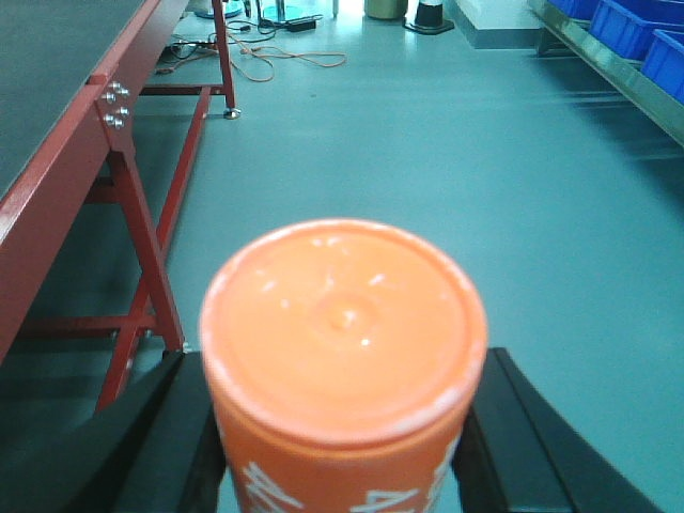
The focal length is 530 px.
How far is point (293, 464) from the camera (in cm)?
8.5
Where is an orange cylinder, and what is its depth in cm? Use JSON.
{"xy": [342, 320], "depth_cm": 9.6}
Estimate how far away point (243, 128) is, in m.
2.28
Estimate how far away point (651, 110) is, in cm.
187.7
